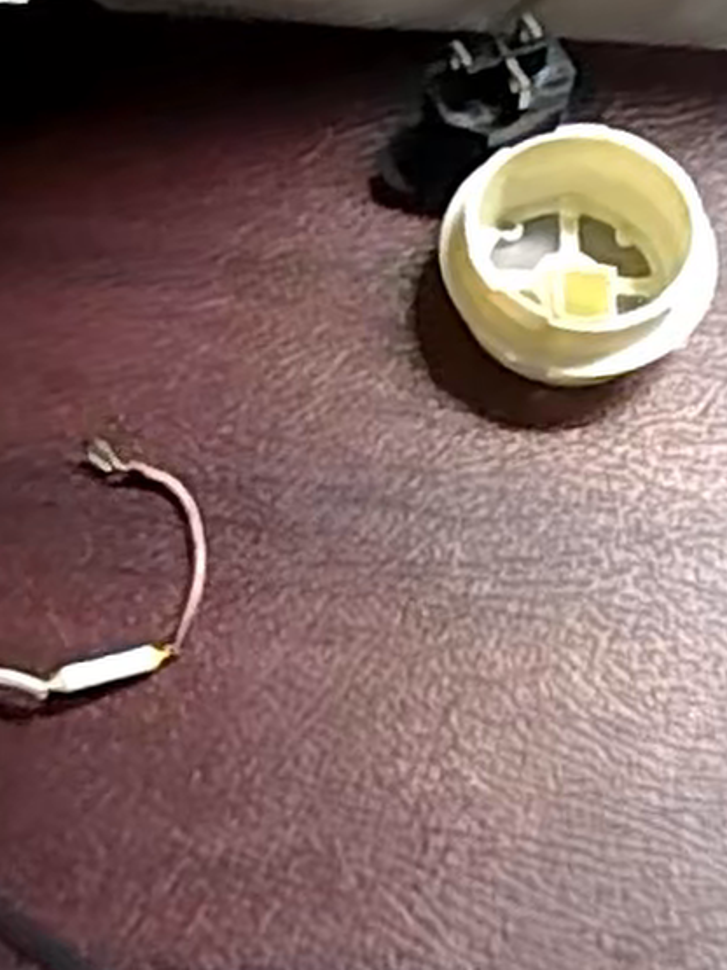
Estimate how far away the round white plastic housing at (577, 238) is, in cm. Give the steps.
Edge pixels: (436, 253), (719, 253)
Physical size ≈ 5.1 cm
Size in pixels = 719 - 436 = 283 px
Focal length ≈ 1390 px
Depth = focal length · physical size / size in pixels = 1390 · 5.1 / 283 = 25.0 cm
